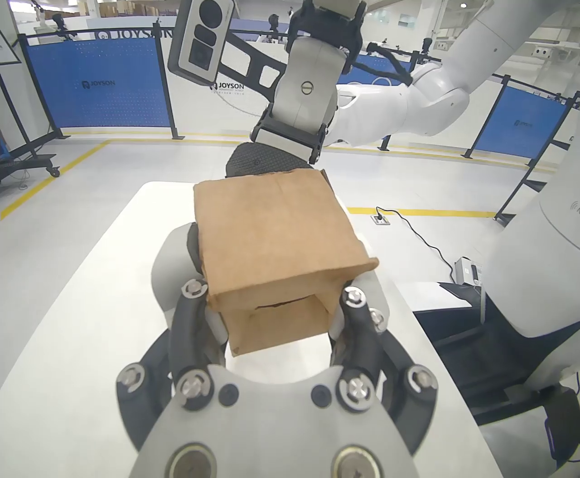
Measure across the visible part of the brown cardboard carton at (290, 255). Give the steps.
Actual size ≈ 6.9 cm
Endpoints: (203, 270), (362, 244)
Size in pixels = √((362 - 203)² + (270 - 244)²) = 161 px
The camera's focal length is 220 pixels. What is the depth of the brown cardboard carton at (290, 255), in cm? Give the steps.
Distance from the camera = focal length × actual size / size in pixels = 220 × 6.9 / 161 = 9.4 cm
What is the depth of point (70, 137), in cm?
261.4
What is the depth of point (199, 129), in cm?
281.7
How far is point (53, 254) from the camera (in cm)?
116.9
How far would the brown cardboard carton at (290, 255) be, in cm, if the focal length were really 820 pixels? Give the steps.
Distance from the camera = focal length × actual size / size in pixels = 820 × 6.9 / 161 = 35.1 cm
